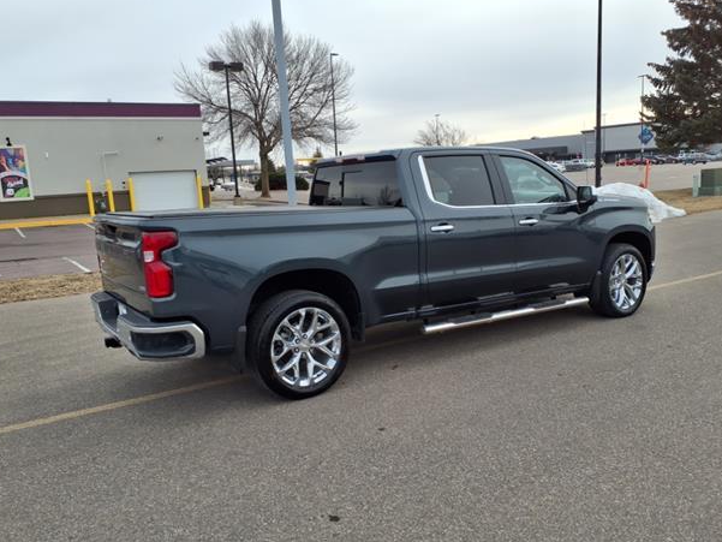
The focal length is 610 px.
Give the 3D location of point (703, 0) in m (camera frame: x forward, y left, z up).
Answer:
(24.92, -14.13, 11.15)

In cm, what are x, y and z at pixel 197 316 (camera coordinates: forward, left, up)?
(402, 108, -30)

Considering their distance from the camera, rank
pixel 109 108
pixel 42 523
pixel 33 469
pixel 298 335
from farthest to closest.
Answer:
pixel 109 108
pixel 298 335
pixel 33 469
pixel 42 523

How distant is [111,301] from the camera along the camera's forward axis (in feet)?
15.7

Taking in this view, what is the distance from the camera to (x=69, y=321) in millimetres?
7578

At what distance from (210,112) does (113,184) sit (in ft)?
31.6

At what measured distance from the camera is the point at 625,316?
6.38 meters

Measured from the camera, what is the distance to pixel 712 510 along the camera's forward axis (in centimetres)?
283

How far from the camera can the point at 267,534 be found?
2814mm

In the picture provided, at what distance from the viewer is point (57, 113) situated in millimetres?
27383

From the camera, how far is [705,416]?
3845 mm

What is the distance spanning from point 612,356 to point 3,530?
4.46m

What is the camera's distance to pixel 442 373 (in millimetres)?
4898

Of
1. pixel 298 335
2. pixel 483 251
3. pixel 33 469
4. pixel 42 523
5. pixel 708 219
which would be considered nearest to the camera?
pixel 42 523

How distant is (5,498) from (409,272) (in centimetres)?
307

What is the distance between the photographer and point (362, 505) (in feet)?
9.89

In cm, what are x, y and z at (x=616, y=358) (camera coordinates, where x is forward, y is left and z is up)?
(504, -214, -73)

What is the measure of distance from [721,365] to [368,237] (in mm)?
2972

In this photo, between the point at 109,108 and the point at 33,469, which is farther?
the point at 109,108

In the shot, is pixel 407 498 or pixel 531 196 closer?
pixel 407 498

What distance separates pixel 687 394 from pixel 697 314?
2554 mm

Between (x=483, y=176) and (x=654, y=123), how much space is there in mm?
25371

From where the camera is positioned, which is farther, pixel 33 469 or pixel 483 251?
pixel 483 251
